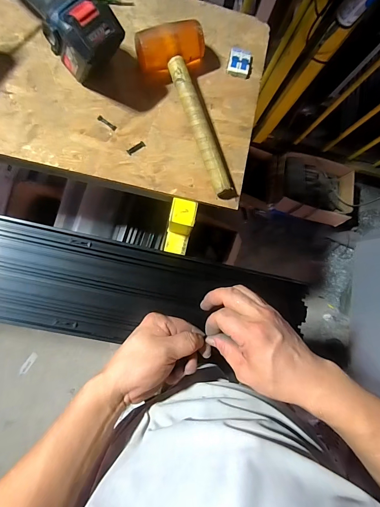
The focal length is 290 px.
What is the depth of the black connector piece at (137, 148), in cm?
47.9
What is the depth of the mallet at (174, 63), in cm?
46.7
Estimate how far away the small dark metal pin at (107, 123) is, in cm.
47.7
